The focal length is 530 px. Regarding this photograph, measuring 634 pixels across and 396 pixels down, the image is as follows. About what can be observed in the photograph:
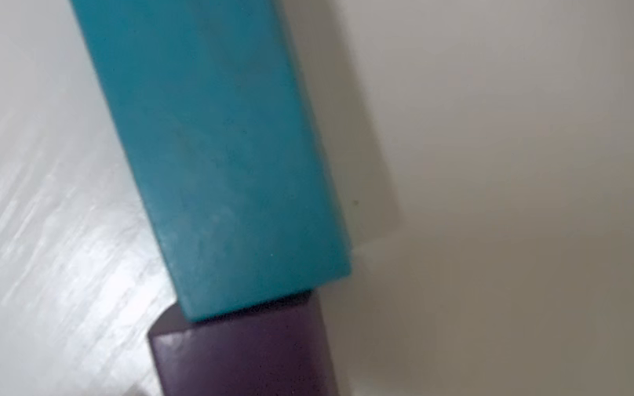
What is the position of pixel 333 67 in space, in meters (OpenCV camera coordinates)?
(0.003, -0.021, 0.094)

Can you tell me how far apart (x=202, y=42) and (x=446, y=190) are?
0.049m

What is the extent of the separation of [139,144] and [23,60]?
0.030 metres

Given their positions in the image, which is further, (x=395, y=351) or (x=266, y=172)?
(x=395, y=351)

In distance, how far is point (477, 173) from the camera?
0.098 m

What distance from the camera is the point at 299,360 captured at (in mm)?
84

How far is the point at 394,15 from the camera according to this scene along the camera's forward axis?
9.2cm

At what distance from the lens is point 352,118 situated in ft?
0.313

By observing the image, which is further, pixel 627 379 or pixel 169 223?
pixel 627 379

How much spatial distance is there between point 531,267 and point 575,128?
24 mm

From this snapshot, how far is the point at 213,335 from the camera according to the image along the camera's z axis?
84mm

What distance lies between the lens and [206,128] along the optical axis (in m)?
0.080

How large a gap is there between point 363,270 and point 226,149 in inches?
1.44

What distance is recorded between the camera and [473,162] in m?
0.097

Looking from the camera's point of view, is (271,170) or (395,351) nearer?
(271,170)

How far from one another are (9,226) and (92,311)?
0.070 ft

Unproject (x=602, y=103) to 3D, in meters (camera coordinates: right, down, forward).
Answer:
(0.049, -0.015, 0.096)

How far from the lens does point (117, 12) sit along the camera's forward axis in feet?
0.251

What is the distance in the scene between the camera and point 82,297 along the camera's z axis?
9.8 centimetres

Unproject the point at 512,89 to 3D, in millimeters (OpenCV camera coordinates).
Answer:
(34, -17, 95)
